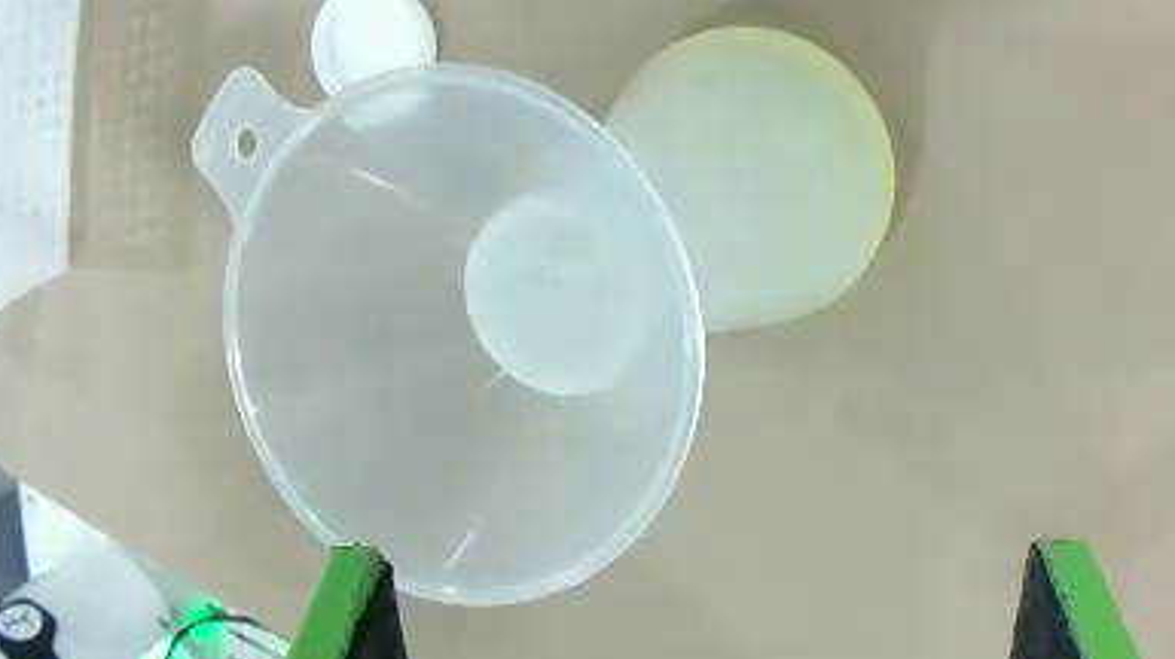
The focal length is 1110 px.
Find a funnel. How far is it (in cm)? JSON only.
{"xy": [468, 331], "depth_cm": 25.1}
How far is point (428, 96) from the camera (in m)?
0.19
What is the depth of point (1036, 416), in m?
0.38
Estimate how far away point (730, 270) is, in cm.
38.2
